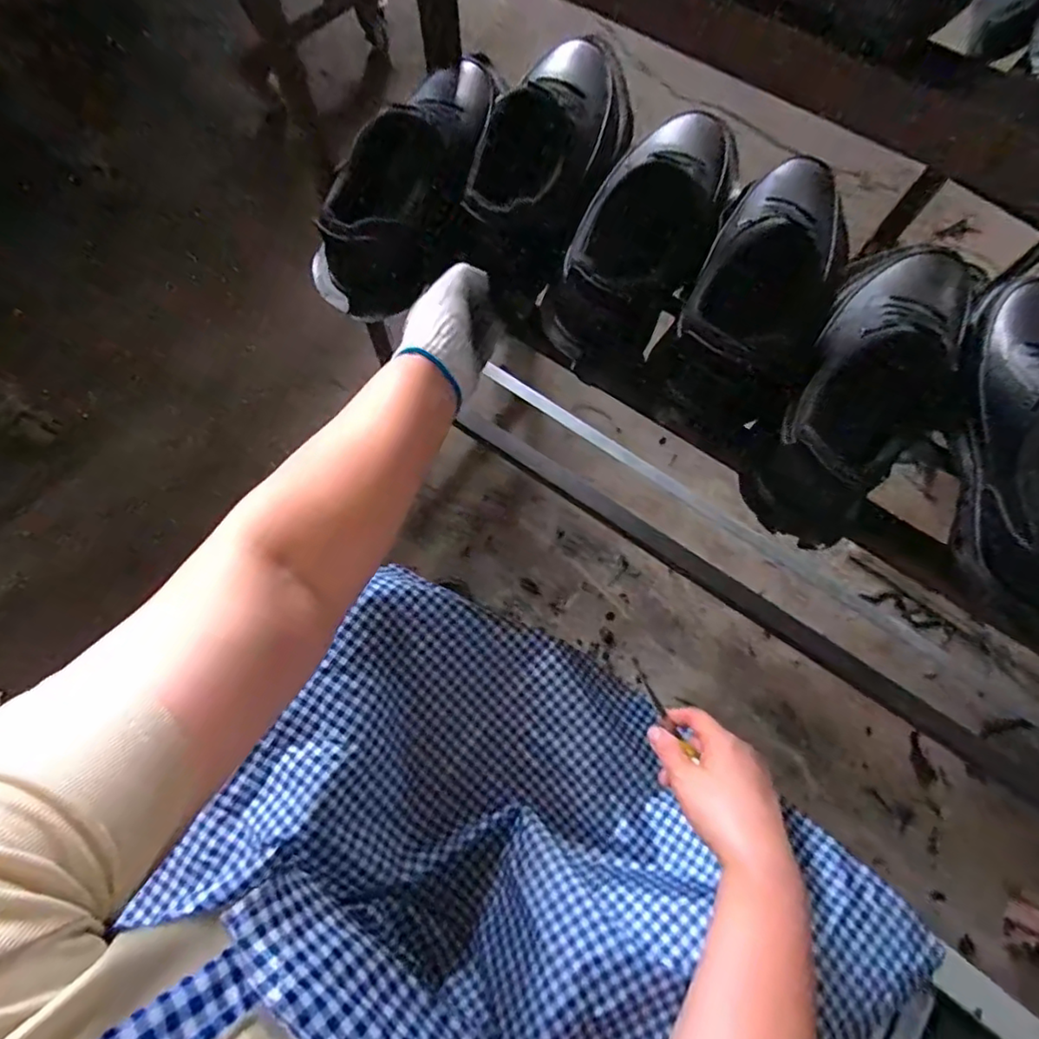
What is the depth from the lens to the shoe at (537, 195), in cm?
55.6
